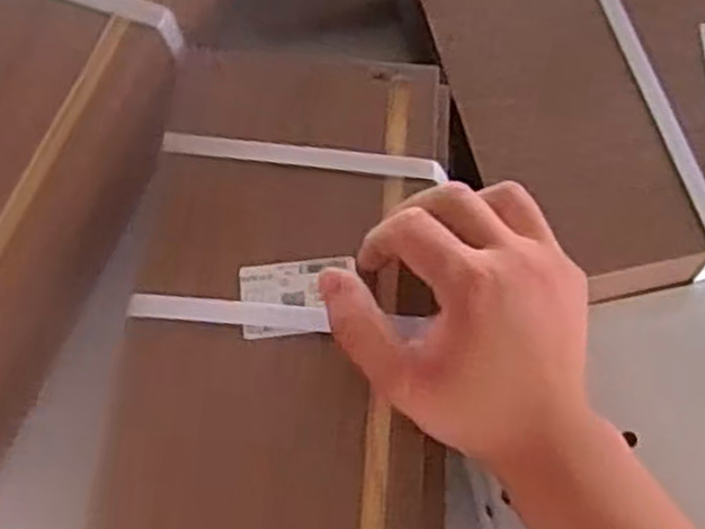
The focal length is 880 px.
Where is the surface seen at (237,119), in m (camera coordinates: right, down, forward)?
(-0.066, -0.082, 0.504)

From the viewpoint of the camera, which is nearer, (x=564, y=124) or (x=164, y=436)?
(x=164, y=436)

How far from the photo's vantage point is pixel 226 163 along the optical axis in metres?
0.48

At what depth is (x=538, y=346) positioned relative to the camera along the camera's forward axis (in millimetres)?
388

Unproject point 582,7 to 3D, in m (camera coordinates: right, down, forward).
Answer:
(0.145, -0.163, 0.548)

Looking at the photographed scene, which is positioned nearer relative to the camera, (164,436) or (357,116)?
(164,436)

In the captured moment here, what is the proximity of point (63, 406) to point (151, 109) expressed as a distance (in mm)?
201

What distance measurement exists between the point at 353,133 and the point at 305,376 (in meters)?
0.15

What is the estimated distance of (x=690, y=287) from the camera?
19.92 inches

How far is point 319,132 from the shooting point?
502 mm

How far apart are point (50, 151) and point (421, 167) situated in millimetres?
196

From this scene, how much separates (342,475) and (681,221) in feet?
0.79

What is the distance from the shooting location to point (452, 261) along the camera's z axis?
399 millimetres

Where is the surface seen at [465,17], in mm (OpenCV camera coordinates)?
(73, -160, 566)

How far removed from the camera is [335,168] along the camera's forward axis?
0.48m

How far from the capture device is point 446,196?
0.42 metres

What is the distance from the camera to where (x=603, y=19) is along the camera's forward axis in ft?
1.78

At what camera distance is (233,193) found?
1.583ft

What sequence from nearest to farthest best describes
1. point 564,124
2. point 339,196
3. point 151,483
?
point 151,483, point 339,196, point 564,124

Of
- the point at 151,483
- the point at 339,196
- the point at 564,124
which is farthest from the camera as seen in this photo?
the point at 564,124

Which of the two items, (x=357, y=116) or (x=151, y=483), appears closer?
(x=151, y=483)

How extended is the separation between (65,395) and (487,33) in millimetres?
353

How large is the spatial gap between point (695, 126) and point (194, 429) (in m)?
0.34
